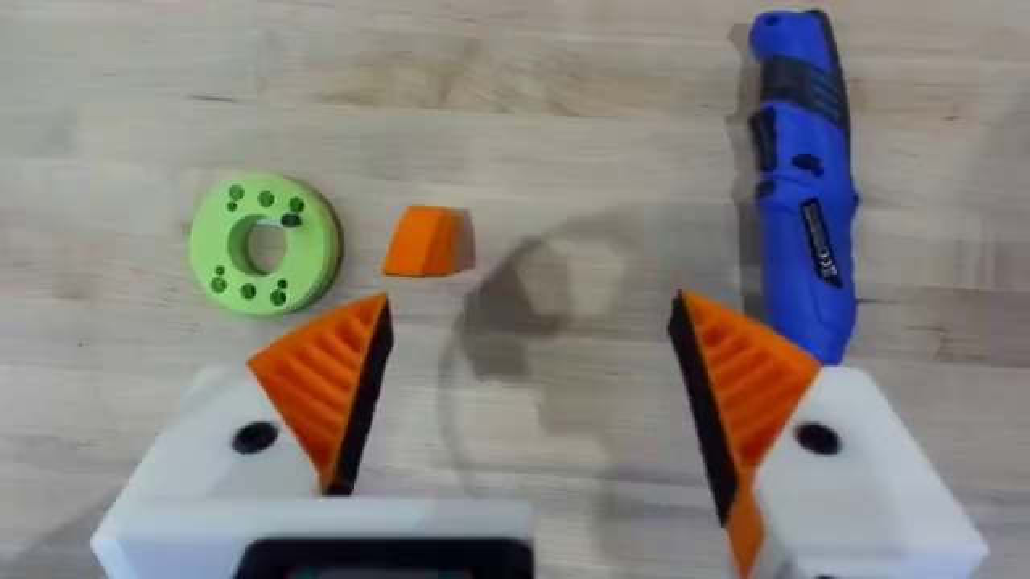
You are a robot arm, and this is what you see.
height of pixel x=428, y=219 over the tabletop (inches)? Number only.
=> 2.3
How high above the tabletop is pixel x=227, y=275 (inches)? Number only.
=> 0.8
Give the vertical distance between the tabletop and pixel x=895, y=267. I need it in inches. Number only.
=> 0.0
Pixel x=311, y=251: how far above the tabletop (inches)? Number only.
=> 0.8
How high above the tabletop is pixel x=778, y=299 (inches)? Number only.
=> 1.4
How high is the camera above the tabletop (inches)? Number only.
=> 14.6
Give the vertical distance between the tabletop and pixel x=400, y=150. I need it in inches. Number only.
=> 0.0
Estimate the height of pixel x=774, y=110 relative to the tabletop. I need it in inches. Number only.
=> 1.2
